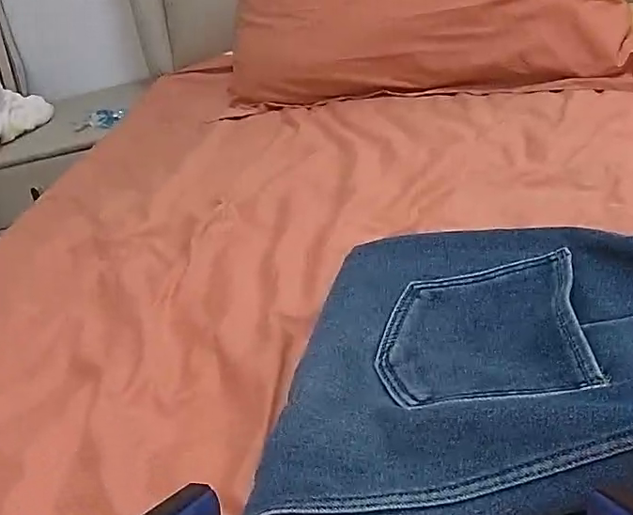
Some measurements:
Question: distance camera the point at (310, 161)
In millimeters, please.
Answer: About 859 millimeters

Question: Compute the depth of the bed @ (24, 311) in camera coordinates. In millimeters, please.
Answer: About 707 millimeters

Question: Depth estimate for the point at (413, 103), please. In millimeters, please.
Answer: About 967 millimeters

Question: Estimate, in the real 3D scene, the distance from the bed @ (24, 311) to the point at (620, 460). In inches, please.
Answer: About 24.4 inches

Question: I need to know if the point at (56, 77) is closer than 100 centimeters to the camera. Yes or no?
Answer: No

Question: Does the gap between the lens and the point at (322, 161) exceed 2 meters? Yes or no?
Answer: No

